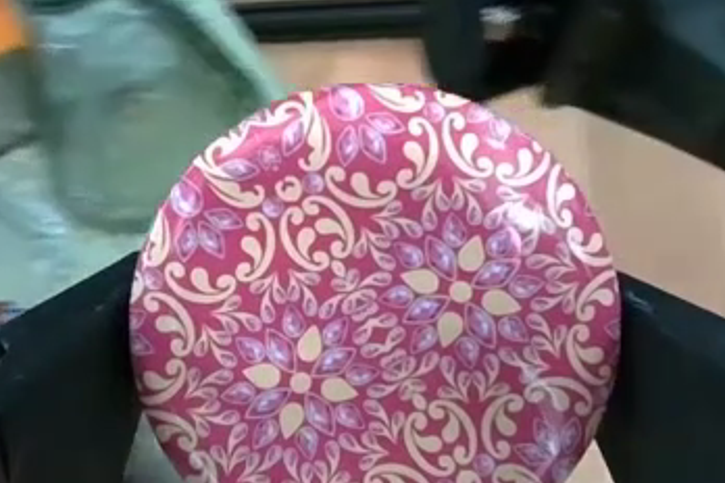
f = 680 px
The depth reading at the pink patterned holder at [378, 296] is 8 cm.
